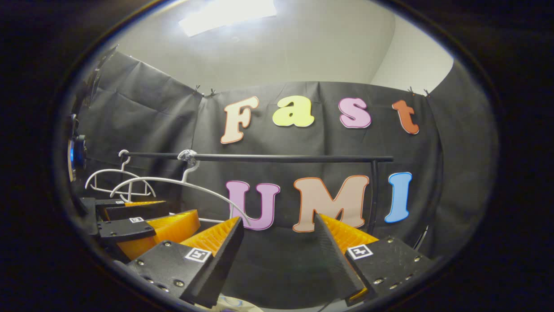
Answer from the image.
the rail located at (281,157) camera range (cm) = 30.2
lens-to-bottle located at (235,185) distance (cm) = not in the image
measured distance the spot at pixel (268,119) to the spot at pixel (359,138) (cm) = 54.5
